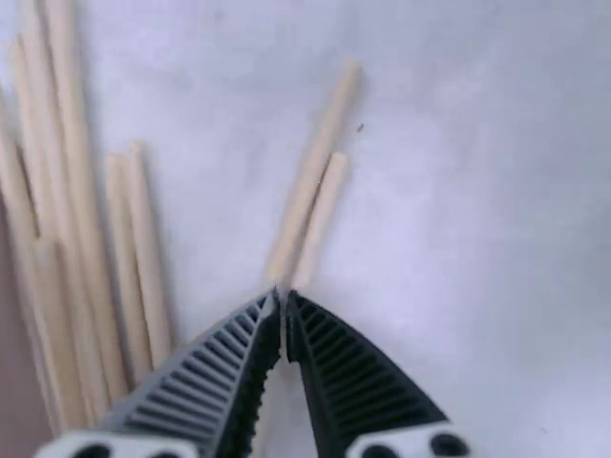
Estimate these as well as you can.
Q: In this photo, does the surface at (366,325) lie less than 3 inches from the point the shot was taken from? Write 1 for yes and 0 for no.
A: 0
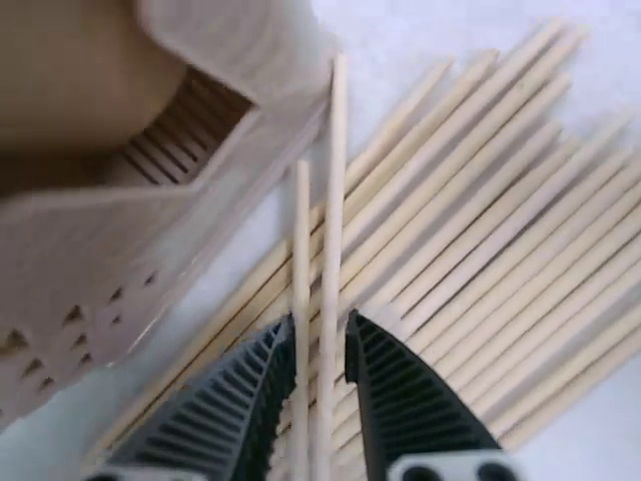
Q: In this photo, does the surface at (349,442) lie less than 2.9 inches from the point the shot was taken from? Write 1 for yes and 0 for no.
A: 0
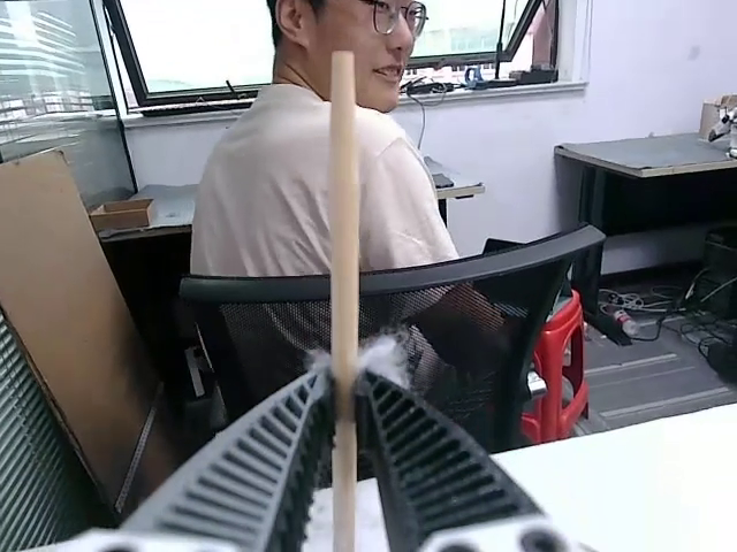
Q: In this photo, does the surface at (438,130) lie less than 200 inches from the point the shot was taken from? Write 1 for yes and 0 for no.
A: 1
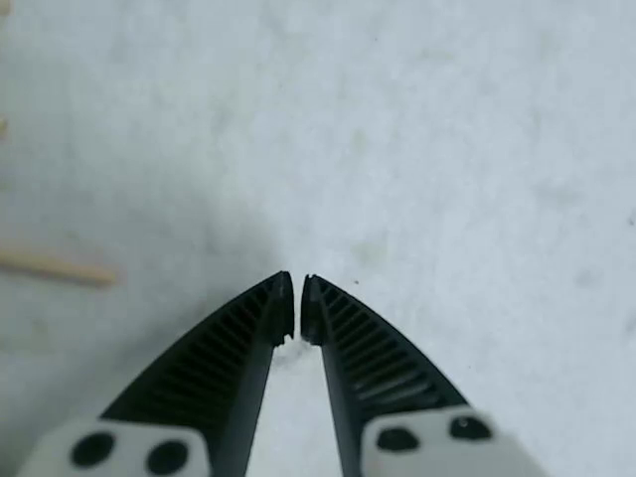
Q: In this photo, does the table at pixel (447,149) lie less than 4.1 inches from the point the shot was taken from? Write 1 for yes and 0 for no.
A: 0
